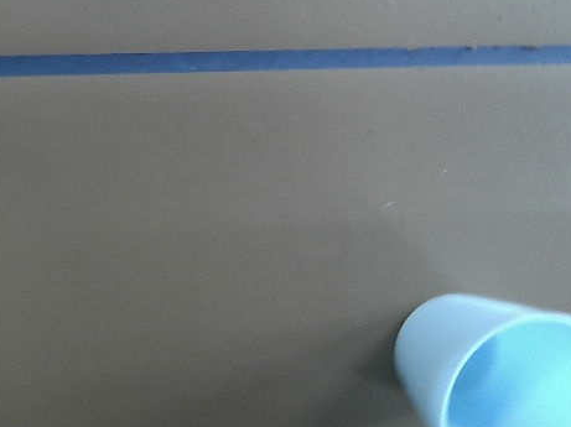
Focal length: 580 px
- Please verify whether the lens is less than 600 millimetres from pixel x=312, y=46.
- yes
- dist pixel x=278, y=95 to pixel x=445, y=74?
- Best guess: 87 millimetres.
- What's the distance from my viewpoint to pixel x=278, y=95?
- Roughly 287 millimetres.
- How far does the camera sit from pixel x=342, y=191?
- The depth is 294 millimetres.
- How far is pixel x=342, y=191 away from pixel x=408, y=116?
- That's roughly 51 millimetres.
